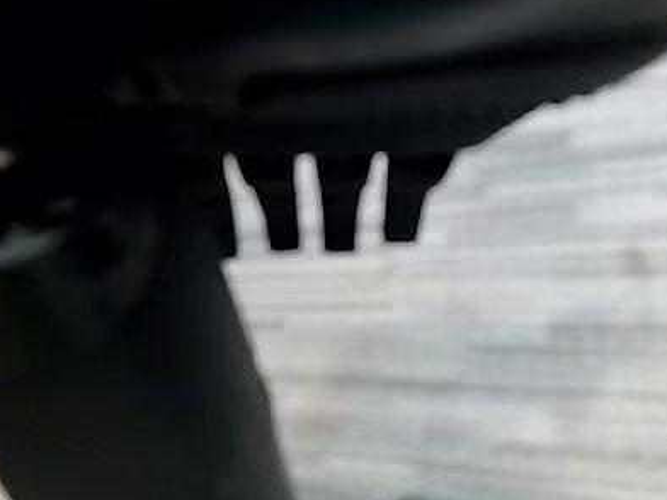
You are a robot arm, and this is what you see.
- range to the spot at (484,278): 0.606 m
- direct distance the spot at (436,106)–the spot at (336,242): 0.070 m
- the spot at (274,354) camera range: 0.672 m
- camera-to-spot at (436,106) distance: 0.059 m
- dist the spot at (274,354) to the spot at (266,118): 0.632 m
- range the spot at (450,441) to the spot at (484,278): 0.189 m
